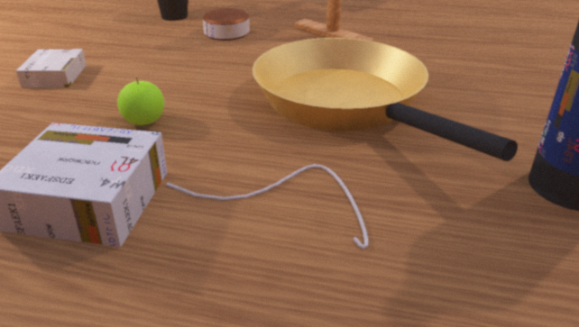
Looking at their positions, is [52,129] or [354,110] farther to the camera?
[354,110]

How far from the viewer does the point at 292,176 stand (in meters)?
0.59

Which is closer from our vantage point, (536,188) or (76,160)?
(76,160)

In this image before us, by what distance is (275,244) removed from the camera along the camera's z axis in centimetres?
50.1

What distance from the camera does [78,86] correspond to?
789mm

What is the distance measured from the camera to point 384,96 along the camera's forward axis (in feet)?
2.48

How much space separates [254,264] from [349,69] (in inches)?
17.59

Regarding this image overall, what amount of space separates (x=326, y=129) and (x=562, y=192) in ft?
0.90

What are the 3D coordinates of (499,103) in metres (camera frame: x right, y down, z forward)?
(0.291, -0.084, 0.750)

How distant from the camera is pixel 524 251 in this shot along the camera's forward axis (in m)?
0.50

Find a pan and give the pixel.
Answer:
(359, 86)

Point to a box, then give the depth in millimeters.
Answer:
[78, 184], 486 millimeters

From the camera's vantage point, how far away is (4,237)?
50.3cm

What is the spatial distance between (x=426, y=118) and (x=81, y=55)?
0.56 metres

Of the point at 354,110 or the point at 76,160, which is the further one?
the point at 354,110

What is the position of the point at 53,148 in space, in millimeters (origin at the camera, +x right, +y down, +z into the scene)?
(-246, -16, 539)

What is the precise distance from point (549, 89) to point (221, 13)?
560mm

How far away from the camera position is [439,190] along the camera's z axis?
22.70 inches

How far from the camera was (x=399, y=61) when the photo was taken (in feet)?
2.60
